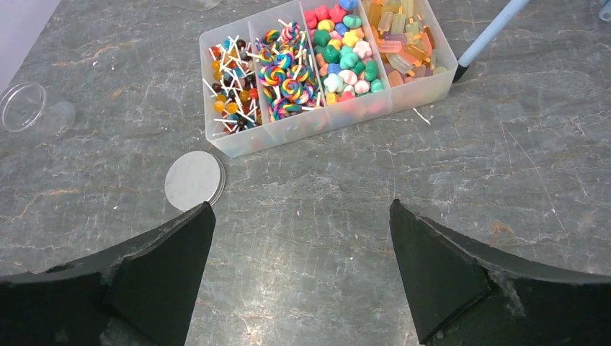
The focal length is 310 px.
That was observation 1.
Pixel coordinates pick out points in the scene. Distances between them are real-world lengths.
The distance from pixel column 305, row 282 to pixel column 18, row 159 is 21 in.
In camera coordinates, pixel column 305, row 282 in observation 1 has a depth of 13 in.
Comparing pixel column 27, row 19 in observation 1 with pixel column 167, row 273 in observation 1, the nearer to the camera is pixel column 167, row 273 in observation 1.
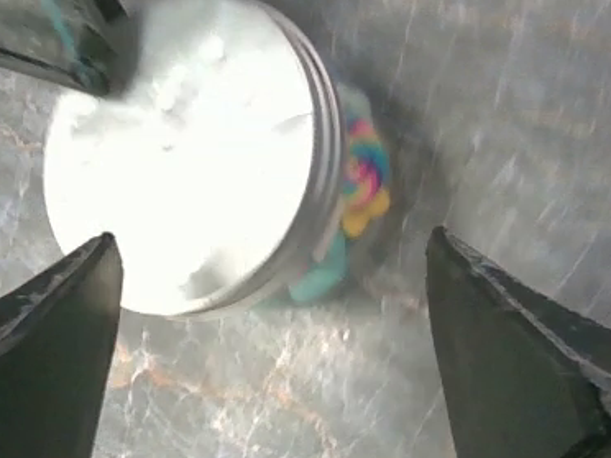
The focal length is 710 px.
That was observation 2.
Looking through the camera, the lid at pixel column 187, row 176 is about 7 in away.
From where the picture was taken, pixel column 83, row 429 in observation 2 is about 5 in away.
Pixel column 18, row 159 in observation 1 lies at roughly 20 in from the camera.
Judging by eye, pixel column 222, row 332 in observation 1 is 14 in from the camera.
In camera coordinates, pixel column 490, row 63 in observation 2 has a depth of 8 in.
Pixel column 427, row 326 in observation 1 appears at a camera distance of 4 in.
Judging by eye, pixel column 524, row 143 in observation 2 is 8 in from the camera.
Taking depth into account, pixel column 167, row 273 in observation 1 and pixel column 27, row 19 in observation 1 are 32 in apart.
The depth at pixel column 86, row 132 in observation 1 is 20 in.
